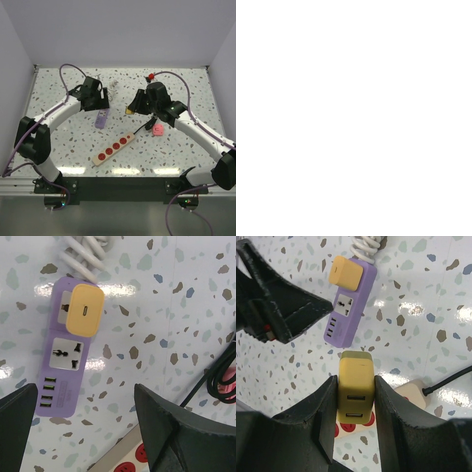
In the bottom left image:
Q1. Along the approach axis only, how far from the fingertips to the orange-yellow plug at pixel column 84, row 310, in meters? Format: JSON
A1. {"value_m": 0.055}

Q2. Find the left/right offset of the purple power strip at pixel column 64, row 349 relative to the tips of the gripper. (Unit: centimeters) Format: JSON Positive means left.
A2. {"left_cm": 2.6}

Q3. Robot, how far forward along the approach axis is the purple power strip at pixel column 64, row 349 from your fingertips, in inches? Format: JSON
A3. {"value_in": 2.6}

